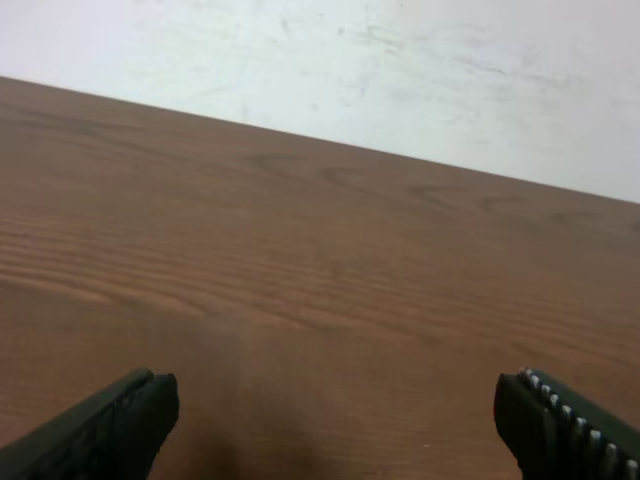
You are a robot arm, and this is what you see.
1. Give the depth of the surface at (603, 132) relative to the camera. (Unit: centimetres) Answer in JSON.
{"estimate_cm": 60.1}
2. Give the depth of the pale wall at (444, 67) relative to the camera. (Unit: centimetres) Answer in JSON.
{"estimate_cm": 55.2}
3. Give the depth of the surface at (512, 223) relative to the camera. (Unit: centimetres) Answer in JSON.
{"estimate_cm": 52.2}
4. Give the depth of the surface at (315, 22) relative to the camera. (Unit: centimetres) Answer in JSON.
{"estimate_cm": 52.3}
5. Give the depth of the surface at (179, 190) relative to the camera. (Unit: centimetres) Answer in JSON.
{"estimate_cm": 43.2}
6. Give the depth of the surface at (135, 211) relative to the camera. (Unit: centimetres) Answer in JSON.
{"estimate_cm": 39.2}
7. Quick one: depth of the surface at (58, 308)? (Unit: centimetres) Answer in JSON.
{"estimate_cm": 29.0}
